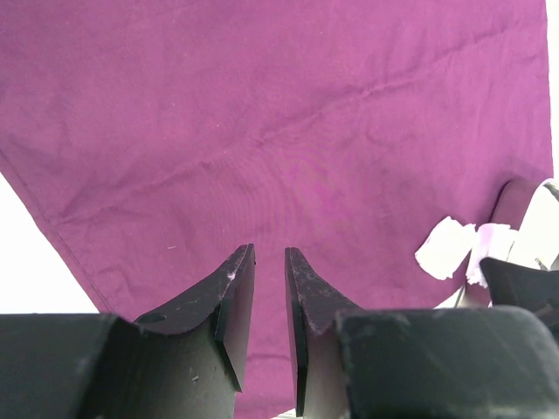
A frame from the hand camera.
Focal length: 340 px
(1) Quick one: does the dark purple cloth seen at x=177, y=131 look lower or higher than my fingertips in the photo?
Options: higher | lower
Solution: higher
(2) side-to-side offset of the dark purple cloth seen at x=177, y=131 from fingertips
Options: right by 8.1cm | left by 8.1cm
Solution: left by 8.1cm
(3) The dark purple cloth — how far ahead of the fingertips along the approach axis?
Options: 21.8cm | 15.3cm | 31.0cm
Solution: 15.3cm
